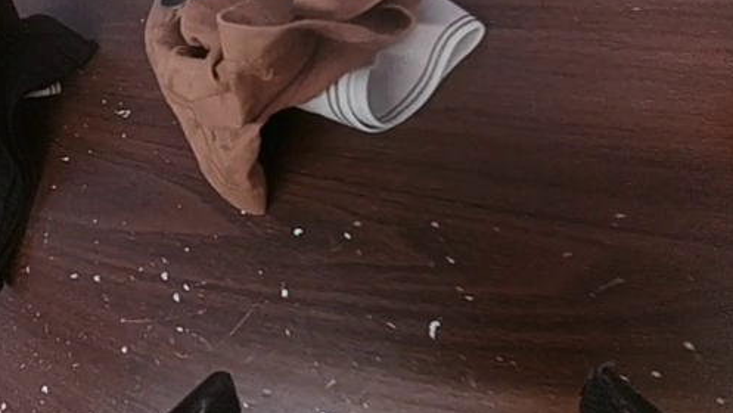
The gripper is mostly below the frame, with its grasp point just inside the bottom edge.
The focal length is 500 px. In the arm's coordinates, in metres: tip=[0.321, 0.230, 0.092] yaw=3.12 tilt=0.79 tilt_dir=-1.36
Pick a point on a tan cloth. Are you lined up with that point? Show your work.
Tan cloth: pixel (242, 55)
Spot straight below the gripper: (462, 363)
Gap right in the image: about -0.048 m
Gap up in the image: about 0.090 m
Image right, in the arm's axes = (cos(yaw), sin(yaw)) = (cos(3.12), sin(3.12)) = (-1.000, 0.022)
Image up, in the arm's axes = (-sin(yaw), cos(yaw)) = (-0.022, -1.000)
Move = gap right * image right + gap up * image up = -0.048 * (-1.000, 0.022) + 0.090 * (-0.022, -1.000) = (0.046, -0.091) m
Target = tip + move = (0.321, 0.230) + (0.046, -0.091) = (0.367, 0.139) m
Distance to move = sqrt(0.046^2 + (-0.091)^2) = 0.102 m
Lined up (within 0.02 m)? 0.102 >= 0.02, so no
